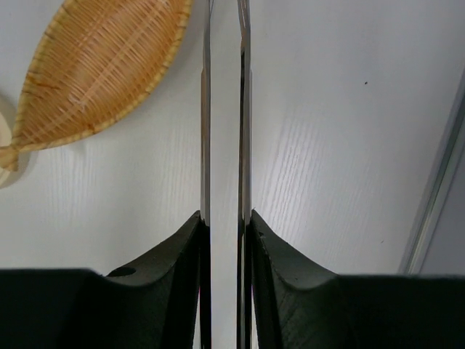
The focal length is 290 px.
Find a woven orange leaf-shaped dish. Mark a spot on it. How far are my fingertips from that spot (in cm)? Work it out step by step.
Where the fingertips would meet: at (225, 215), depth ≈ 14.9 cm
Woven orange leaf-shaped dish: at (105, 52), depth ≈ 27.6 cm
Forward = object depth − fingertip depth = 27.6 − 14.9 = 12.7 cm
Right of the fingertips ≈ -12.0 cm
Down from the fingertips ≈ -14.2 cm
Distance = √(forward² + right² + down²) = √(12.7² + (-12.0)² + (-14.2)²) = 22.5 cm
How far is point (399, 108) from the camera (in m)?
0.274
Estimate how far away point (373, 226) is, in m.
0.303
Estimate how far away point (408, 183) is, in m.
0.289
